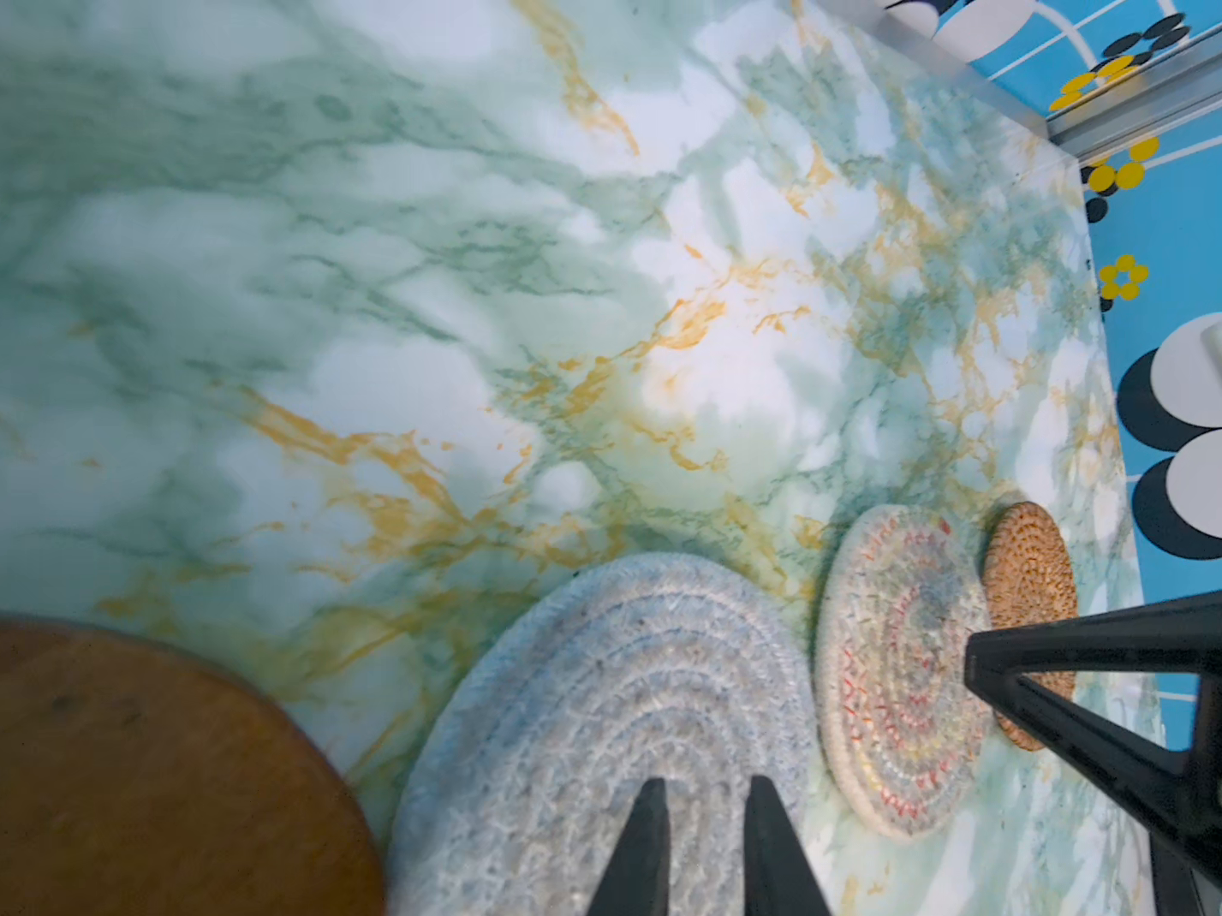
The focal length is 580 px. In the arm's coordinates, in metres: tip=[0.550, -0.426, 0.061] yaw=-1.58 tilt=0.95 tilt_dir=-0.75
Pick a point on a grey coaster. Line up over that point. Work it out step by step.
Grey coaster: at (601, 711)
Where the gripper would land: (599, 770)
Offset right in the picture ≈ 0.000 m
Offset up in the picture ≈ 0.011 m
Picture right, in the arm's axes = (cos(yaw), sin(yaw)) = (cos(-1.58), sin(-1.58)) = (-0.009, -1.000)
Picture up, in the arm's axes = (-sin(yaw), cos(yaw)) = (1.000, -0.009)
Move = offset right * picture right + offset up * picture up = 0.000 * (-0.009, -1.000) + 0.011 * (1.000, -0.009) = (0.011, 0.000) m
Target = tip + move = (0.550, -0.426) + (0.011, 0.000) = (0.561, -0.426) m
Distance to move = sqrt(0.011^2 + 0.000^2) = 0.011 m
Lined up before moving (within 0.02 m)? 0.011 < 0.02, so yes
